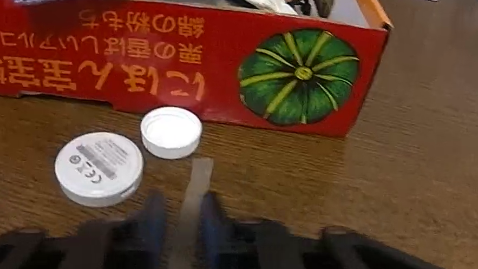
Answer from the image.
Suppose the camera were aimed squarely at the white cap seen at x=170, y=130. Which way, right or left, should it pan to center the labelled white lid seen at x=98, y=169? Left.
If the white cap seen at x=170, y=130 were in the middle of the frame, which direction, right or left, would the camera turn to put the labelled white lid there instead? Left.
